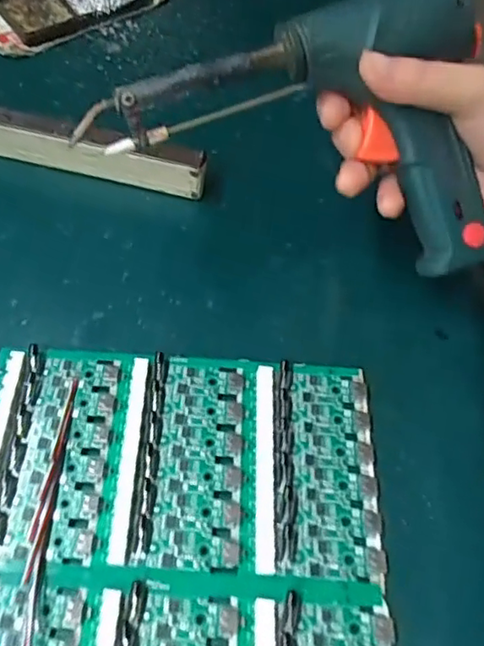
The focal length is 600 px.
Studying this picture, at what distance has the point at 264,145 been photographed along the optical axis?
376 millimetres

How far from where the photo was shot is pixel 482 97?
10.98 inches

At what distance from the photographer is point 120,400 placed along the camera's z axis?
0.30m

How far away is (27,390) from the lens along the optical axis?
294 millimetres

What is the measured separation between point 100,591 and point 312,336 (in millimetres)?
162

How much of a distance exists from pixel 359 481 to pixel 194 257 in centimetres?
15.2

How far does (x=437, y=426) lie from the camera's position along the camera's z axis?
313 millimetres

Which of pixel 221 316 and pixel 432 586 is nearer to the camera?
pixel 432 586

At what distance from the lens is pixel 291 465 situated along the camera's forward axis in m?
0.29

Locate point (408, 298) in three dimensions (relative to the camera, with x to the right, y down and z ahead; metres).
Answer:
(0.094, -0.014, 0.347)

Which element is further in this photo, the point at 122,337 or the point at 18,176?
the point at 18,176

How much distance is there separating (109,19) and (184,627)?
41.8 centimetres

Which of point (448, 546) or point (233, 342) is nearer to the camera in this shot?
point (448, 546)

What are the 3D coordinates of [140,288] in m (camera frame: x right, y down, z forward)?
(-0.057, -0.020, 0.336)

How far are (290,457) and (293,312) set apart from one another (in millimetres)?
84

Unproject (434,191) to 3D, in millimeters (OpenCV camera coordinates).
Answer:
(96, -66, 301)

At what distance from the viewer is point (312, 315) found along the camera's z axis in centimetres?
34.0

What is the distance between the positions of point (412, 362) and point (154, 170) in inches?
7.32

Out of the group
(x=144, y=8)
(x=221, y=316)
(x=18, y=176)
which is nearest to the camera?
(x=221, y=316)

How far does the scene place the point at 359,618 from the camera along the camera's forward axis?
0.26 m

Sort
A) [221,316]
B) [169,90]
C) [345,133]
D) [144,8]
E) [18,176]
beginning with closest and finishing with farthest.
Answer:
[169,90] < [345,133] < [221,316] < [18,176] < [144,8]

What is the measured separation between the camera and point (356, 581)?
26.9 cm

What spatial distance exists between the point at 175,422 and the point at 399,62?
0.20 meters
